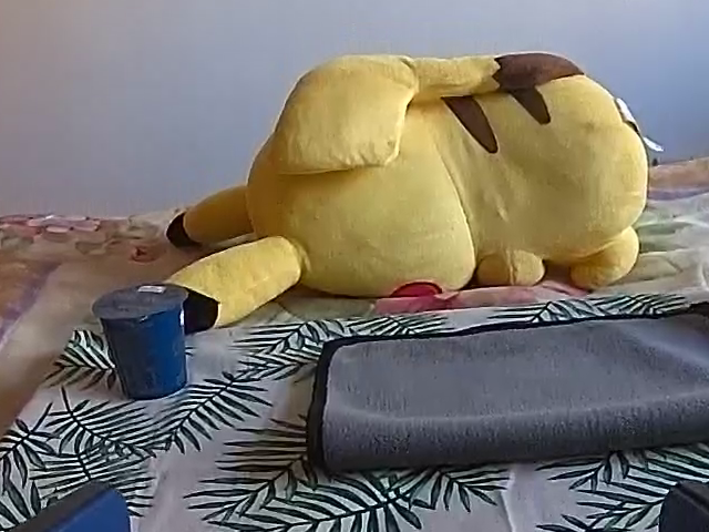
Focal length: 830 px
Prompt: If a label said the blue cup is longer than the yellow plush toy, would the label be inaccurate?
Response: Yes

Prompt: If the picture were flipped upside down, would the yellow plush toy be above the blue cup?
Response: No

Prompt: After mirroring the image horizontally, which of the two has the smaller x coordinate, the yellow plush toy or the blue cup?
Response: The yellow plush toy

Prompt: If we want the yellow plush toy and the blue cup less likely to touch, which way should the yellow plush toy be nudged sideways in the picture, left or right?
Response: Right

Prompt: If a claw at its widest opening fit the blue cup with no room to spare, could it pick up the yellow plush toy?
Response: No

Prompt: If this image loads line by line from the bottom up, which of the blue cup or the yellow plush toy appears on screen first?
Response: The blue cup

